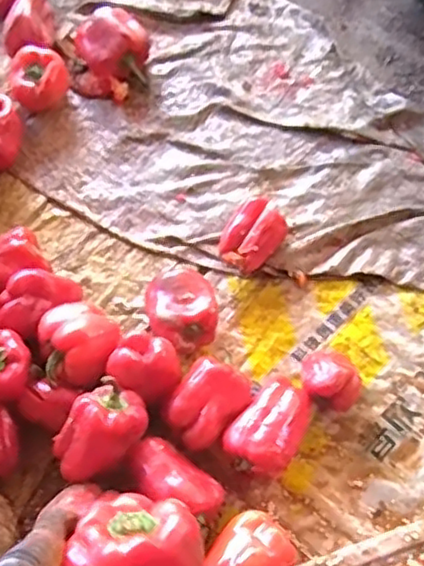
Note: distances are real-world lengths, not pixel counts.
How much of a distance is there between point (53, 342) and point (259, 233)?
0.32 metres

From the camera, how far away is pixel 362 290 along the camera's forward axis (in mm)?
972

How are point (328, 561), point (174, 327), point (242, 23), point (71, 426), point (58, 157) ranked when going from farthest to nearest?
1. point (242, 23)
2. point (58, 157)
3. point (174, 327)
4. point (71, 426)
5. point (328, 561)

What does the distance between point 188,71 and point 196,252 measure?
1.182 ft

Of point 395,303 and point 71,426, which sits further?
point 395,303

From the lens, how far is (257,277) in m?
0.99

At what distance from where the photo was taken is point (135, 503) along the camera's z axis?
0.46m

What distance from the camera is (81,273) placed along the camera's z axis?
1.00 m

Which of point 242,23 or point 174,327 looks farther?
point 242,23

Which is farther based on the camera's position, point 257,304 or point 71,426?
point 257,304

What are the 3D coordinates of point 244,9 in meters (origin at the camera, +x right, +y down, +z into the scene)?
(0.059, -0.475, 1.268)

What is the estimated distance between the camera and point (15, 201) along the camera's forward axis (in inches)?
42.39

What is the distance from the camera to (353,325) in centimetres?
95.0

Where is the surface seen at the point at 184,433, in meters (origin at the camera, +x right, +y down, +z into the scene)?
(-0.033, 0.184, 0.818)

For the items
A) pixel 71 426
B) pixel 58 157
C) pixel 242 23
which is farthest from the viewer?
pixel 242 23

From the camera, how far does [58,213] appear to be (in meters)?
1.05

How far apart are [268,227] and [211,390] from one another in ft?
0.86

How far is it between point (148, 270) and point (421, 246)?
40.1 centimetres

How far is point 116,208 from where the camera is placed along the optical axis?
41.50 inches

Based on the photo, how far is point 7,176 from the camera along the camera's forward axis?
1.11m

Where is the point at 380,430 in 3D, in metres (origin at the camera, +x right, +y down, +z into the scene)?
(0.221, 0.194, 0.872)

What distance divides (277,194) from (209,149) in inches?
5.37

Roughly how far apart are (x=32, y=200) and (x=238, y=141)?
1.098 ft
